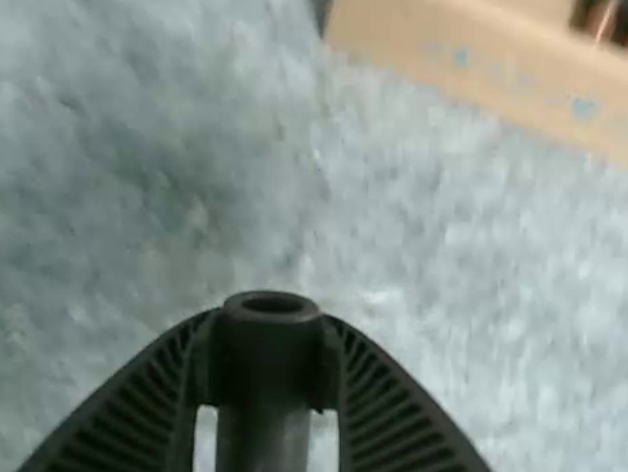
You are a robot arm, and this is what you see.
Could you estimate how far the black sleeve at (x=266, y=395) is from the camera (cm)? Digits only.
11.8
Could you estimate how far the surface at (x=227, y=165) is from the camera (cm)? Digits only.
20.8
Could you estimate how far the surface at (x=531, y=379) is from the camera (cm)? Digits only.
20.7
